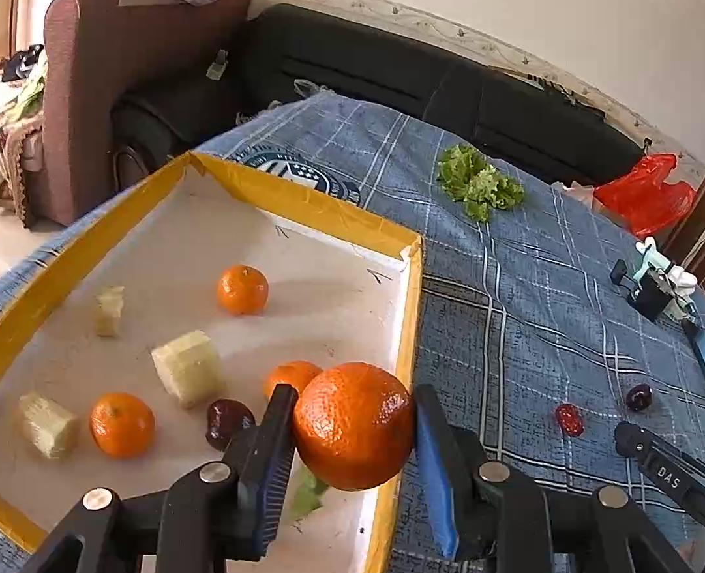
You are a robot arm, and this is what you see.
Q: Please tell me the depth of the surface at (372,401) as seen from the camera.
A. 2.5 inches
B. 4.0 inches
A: B
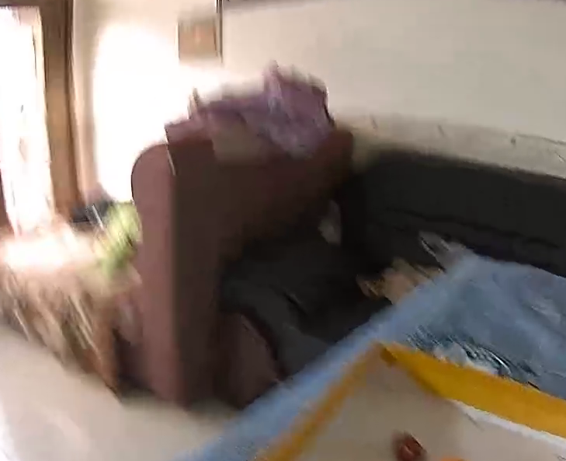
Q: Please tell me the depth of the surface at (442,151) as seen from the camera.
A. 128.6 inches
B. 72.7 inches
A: B
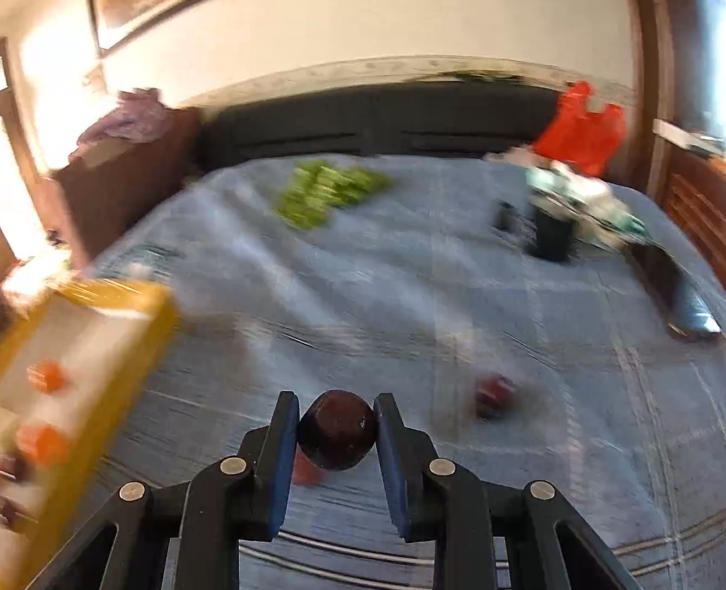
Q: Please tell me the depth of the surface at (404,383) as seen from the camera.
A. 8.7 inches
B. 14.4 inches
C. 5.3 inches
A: A
